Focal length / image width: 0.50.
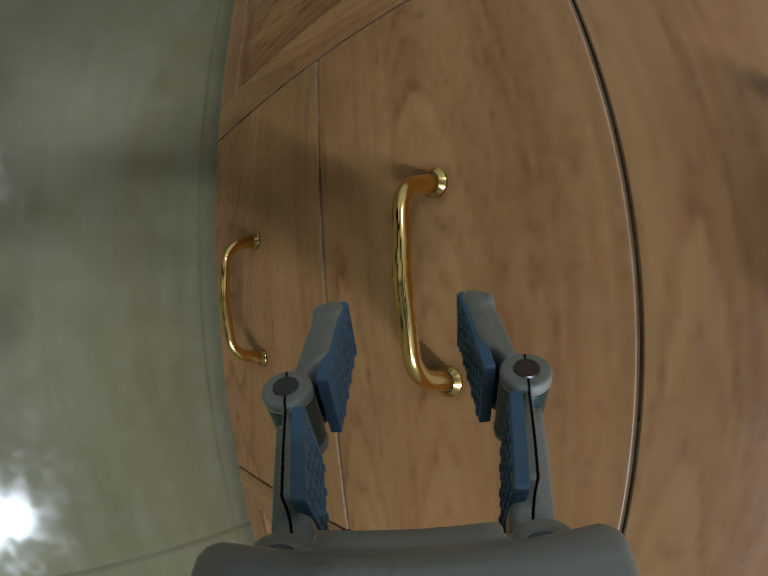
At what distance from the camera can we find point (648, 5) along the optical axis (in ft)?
0.437

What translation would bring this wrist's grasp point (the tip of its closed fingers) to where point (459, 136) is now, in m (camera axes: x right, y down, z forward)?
(0.040, -0.116, 0.091)

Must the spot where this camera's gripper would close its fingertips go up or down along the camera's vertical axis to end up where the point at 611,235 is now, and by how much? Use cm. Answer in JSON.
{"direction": "up", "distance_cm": 4.7}

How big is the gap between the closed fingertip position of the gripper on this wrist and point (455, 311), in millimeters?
105

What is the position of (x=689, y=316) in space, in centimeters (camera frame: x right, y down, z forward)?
(14.6, 1.4, 14.0)

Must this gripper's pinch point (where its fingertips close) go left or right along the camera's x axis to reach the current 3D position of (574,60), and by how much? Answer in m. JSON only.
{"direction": "right", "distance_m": 0.100}

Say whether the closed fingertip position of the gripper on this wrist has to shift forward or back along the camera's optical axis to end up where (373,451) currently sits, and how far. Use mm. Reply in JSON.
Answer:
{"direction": "forward", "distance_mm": 151}

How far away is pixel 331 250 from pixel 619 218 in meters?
0.219

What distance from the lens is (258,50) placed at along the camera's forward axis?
0.427 meters

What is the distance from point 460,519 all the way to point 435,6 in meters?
0.374

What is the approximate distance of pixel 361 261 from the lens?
0.288 metres

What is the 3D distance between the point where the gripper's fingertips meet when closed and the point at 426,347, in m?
0.117

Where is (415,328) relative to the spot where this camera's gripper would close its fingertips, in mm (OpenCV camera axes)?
(9, 2, 71)

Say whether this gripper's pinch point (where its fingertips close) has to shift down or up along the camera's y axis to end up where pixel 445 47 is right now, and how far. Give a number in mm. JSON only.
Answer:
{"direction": "up", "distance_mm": 188}

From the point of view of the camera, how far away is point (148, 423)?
0.444 m

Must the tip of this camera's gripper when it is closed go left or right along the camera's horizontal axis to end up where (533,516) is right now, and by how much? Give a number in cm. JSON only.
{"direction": "right", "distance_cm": 2.4}

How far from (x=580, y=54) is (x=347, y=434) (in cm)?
32.4

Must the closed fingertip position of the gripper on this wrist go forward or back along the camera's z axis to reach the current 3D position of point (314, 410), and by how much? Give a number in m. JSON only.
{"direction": "back", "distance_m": 0.032}

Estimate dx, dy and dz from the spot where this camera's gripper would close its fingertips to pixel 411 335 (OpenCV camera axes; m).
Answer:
(0.007, 0.005, 0.070)

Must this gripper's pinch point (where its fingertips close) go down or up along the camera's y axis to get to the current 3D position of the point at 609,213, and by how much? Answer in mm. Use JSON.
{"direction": "up", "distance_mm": 58}
